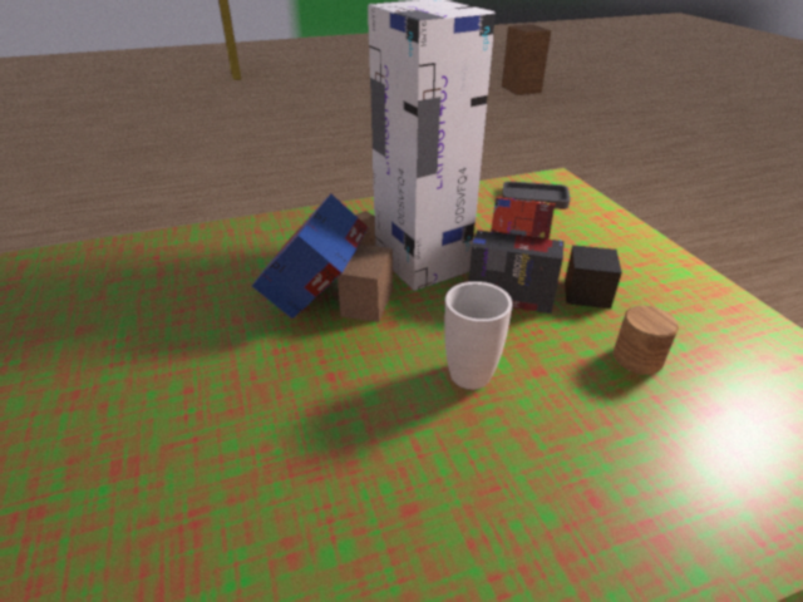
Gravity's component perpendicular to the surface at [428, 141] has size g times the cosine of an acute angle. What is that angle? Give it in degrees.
Approx. 90 degrees
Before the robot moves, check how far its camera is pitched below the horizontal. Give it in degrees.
Approx. 37 degrees
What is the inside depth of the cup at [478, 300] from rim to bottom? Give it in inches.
Approx. 2.7 in
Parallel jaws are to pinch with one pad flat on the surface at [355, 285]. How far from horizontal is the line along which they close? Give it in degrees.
Approx. 0 degrees
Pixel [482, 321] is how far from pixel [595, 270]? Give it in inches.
Approx. 6.7 in
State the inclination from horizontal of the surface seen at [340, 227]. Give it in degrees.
Approx. 41 degrees
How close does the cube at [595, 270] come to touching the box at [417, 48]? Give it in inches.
Approx. 3.7 in
